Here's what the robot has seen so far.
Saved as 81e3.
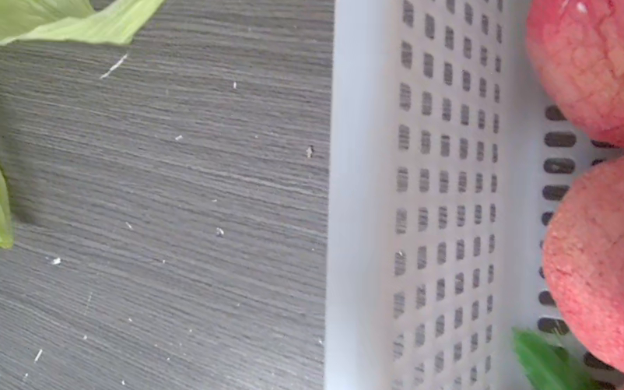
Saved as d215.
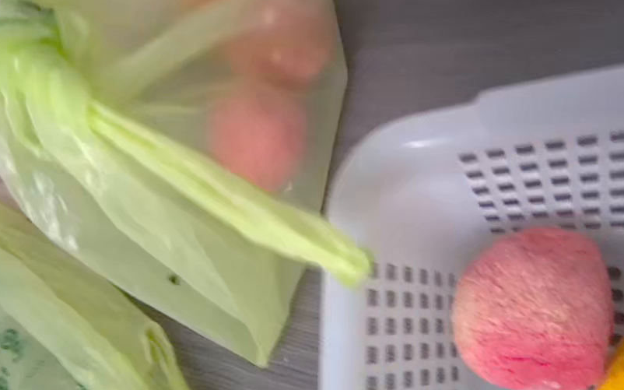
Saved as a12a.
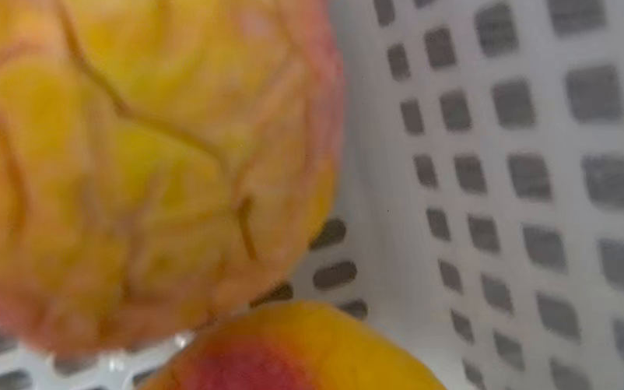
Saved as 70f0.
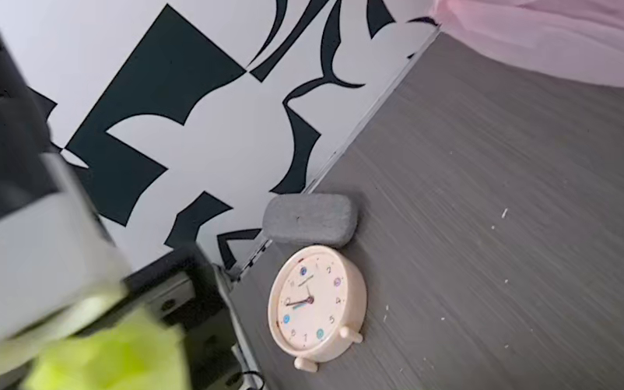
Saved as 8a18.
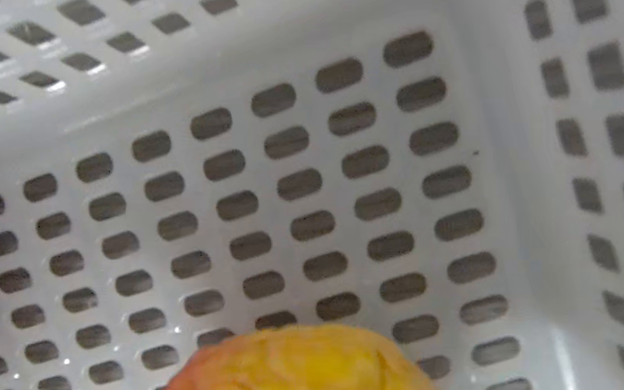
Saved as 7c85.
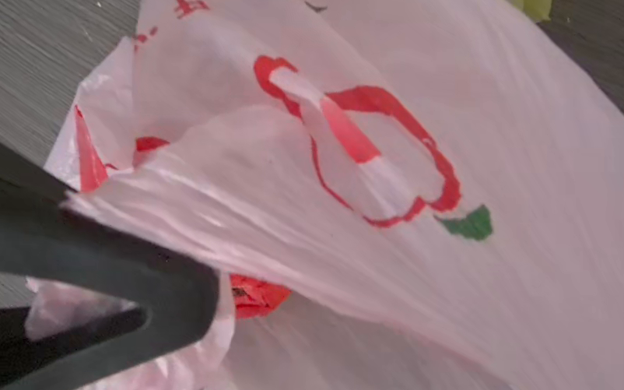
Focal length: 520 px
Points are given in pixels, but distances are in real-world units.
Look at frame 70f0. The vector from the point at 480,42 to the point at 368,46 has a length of 17.0 cm.
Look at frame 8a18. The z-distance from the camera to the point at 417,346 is 12.6 cm.
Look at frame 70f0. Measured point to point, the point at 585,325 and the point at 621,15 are 28.2 cm apart.
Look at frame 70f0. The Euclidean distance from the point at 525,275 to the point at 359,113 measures 37.2 cm.
